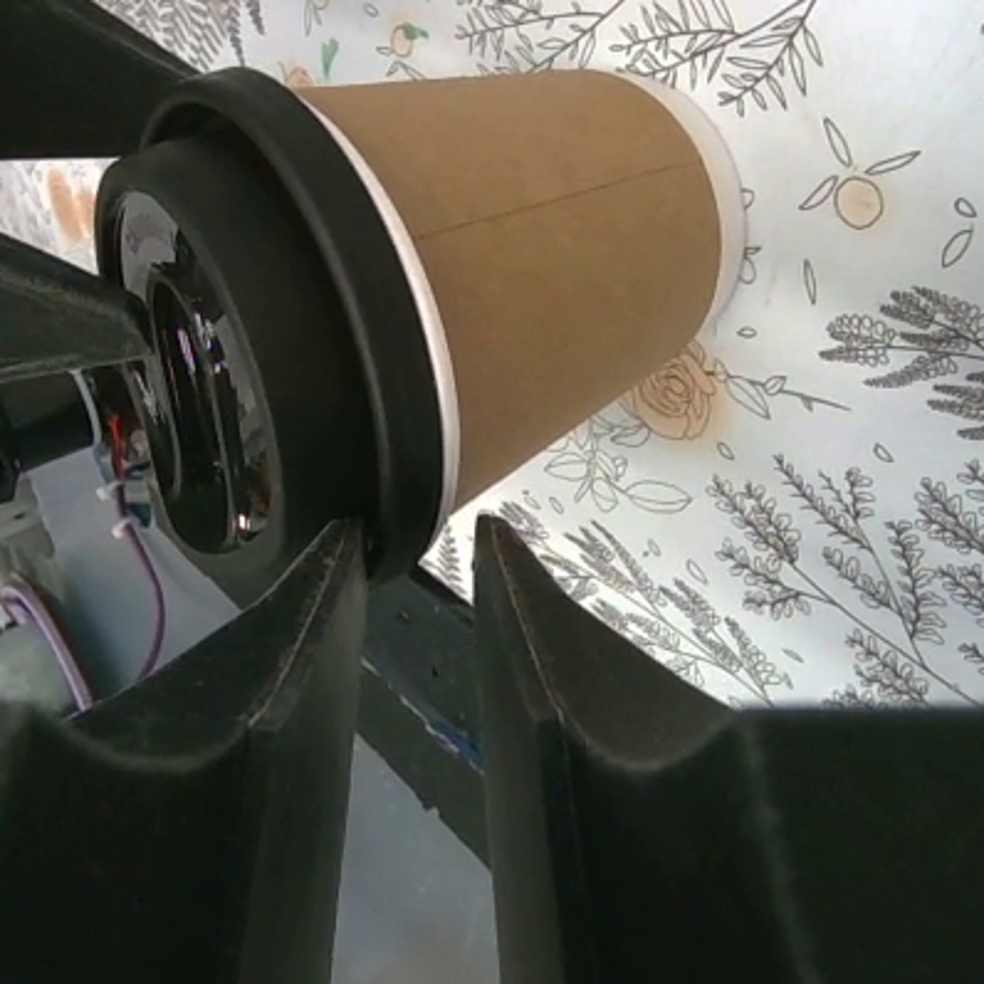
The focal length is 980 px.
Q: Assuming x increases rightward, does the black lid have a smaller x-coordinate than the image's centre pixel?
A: yes
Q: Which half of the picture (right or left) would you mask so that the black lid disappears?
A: left
